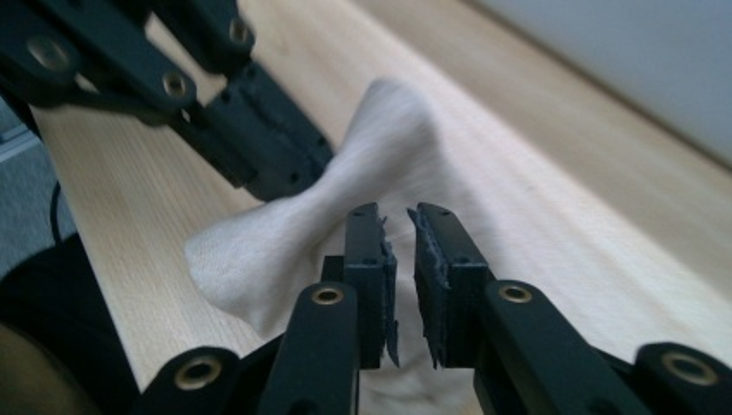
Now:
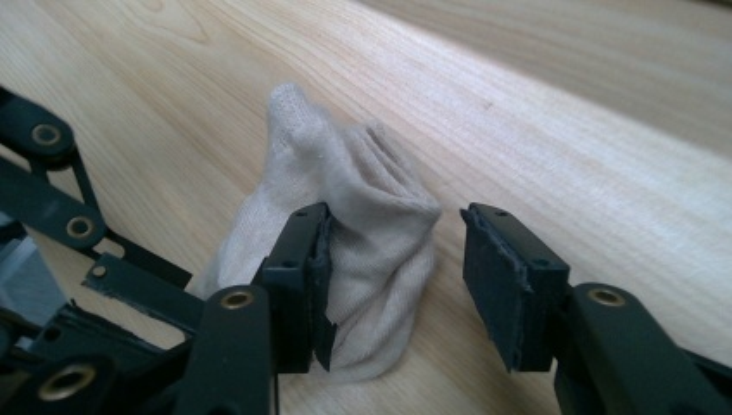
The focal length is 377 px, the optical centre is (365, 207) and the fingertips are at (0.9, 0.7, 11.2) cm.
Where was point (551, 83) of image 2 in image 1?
[586, 185]
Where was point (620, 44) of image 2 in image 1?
[643, 170]
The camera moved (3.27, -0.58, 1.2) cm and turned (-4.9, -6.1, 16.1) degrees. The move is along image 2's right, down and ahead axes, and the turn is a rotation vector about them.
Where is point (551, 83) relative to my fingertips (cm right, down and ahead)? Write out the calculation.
Same point in image 1: (586, 185)
Lens distortion: small
Without the rotation = (586, 185) rotated by (4.9, 6.1, -16.1) degrees = (626, 78)
Shift in x = 626 − 551 = 75 px
Pixels from centre = 626 − 365 = 261 px
Depth = (focal length × move right − pixels from centre × move ahead) / shift = (377 × 3.27 − 261 × 1.2) / 75 = (1232.79 − 313.2) / 75 = 919.59 / 75 = 12.3 cm
Right of the camera = (x − centre x) × depth / focal length = (551 − 365) × 12.3 / 377 = 6.1 cm
Down from the camera = (y − centre y) × depth / focal length = (83 − 207) × 12.3 / 377 = -4.0 cm
Offset = (right, down, depth) − fingertips = (6.1, -4.0, 12.3) − (0.9, 0.7, 11.2) = (5.2, -4.7, 1.1) cm
Would the fingertips close on that exact spot? no
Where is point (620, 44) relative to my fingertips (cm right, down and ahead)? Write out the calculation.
Same point in image 1: (643, 170)
Lens distortion: small
Without the rotation = (643, 170) rotated by (4.9, 6.1, -16.1) degrees = (688, 42)
Shift in x = 688 − 620 = 68 px
Pixels from centre = 688 − 365 = 323 px
Depth = (focal length × move right − pixels from centre × move ahead) / shift = (377 × 3.27 − 323 × 1.2) / 68 = (1232.79 − 387.6) / 68 = 845.19 / 68 = 12.4 cm
Right of the camera = (x − centre x) × depth / focal length = (620 − 365) × 12.4 / 377 = 8.4 cm
Down from the camera = (y − centre y) × depth / focal length = (44 − 207) × 12.4 / 377 = -5.4 cm
Offset = (right, down, depth) − fingertips = (8.4, -5.4, 12.4) − (0.9, 0.7, 11.2) = (7.5, -6.1, 1.2) cm
Would the fingertips close on that exact spot? no
